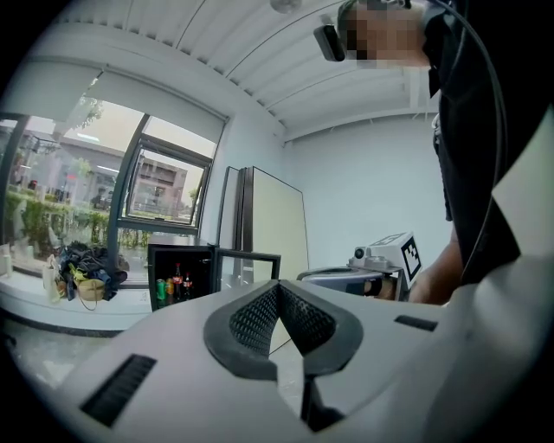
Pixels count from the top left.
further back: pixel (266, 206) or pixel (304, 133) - Pixel (304, 133)
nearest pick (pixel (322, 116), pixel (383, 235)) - Pixel (383, 235)
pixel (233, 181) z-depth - 1.30 metres
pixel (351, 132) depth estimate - 1.39 metres
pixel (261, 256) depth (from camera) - 0.69 metres
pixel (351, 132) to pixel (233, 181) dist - 1.60 metres
